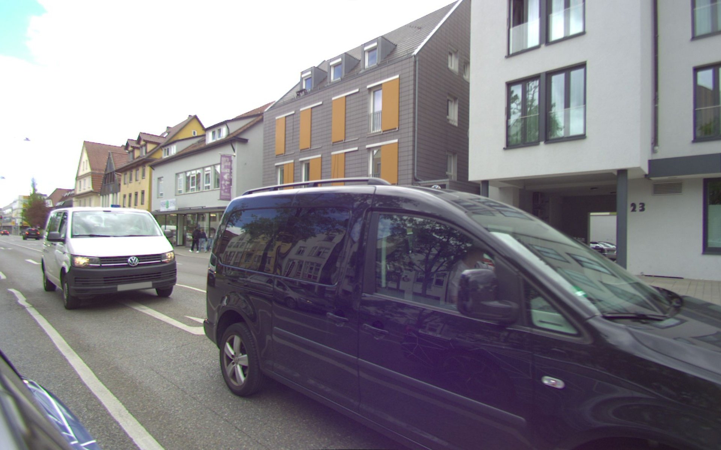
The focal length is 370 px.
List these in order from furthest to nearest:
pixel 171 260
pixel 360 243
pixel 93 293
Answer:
pixel 171 260 → pixel 93 293 → pixel 360 243

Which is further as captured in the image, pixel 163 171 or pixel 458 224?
pixel 163 171

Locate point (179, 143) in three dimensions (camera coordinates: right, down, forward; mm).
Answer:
(-16477, -7325, 35220)

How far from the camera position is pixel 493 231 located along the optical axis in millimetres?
1849

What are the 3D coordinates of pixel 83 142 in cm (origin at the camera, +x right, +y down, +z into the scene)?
(-4300, -1248, 5940)

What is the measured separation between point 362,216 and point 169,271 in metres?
6.45

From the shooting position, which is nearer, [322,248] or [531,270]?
[531,270]

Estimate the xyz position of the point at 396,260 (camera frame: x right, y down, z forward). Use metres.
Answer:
(0.43, 0.37, 3.90)

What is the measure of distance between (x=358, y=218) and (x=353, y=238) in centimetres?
15

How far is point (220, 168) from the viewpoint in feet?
86.3

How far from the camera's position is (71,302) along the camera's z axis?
6.83m

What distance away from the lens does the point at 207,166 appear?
30.0 metres

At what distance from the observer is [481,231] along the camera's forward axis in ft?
6.12

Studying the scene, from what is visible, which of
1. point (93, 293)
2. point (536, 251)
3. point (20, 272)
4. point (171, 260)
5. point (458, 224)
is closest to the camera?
point (536, 251)

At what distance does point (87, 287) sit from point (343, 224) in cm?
626

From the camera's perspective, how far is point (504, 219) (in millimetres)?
1976

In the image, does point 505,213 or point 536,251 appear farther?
point 505,213

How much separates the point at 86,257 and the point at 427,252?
6.81 meters

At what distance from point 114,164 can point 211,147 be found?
1132 inches

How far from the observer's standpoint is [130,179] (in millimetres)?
44232

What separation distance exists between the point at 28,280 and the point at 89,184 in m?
56.7

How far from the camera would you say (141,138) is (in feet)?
135

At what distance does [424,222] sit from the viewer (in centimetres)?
251
